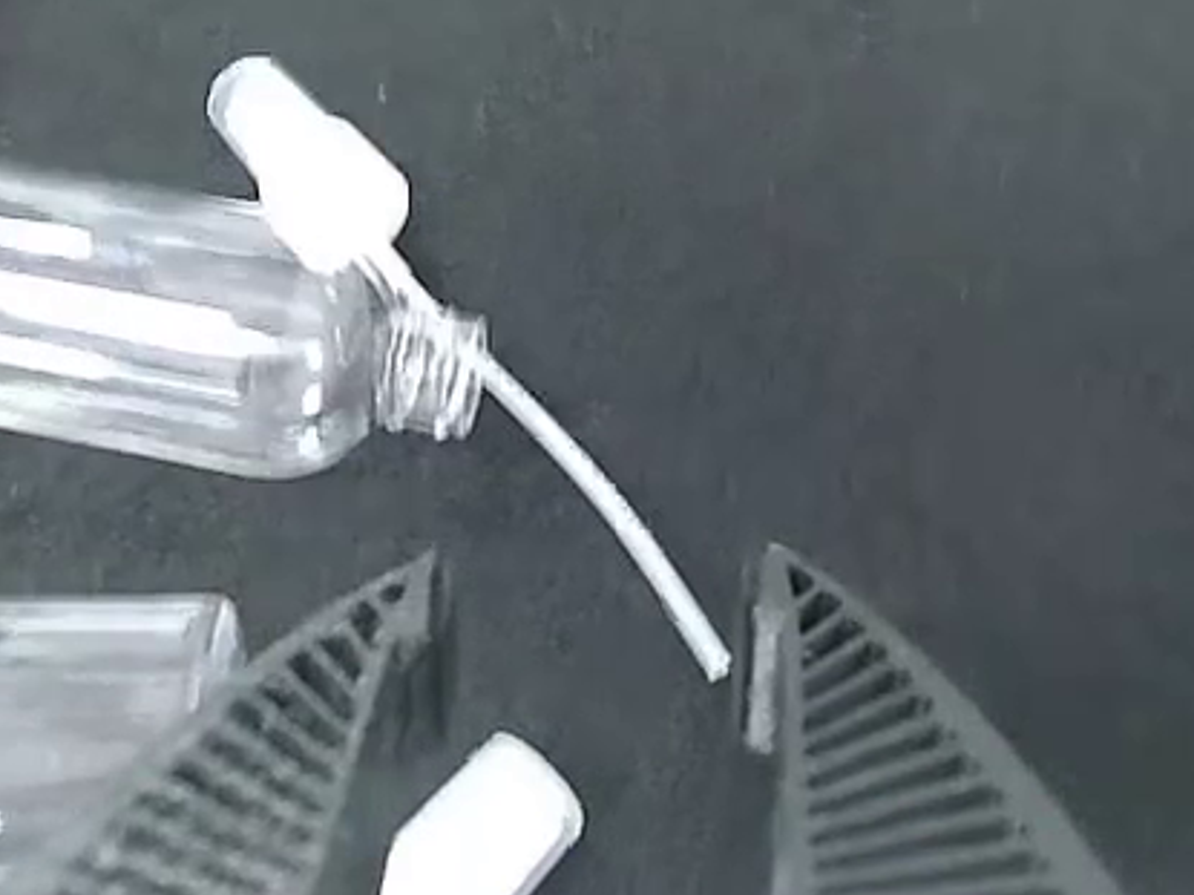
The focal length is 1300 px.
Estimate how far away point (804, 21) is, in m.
0.28
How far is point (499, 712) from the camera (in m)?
0.20
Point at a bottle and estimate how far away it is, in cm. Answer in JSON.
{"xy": [61, 306], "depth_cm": 20.4}
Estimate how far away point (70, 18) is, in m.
0.28
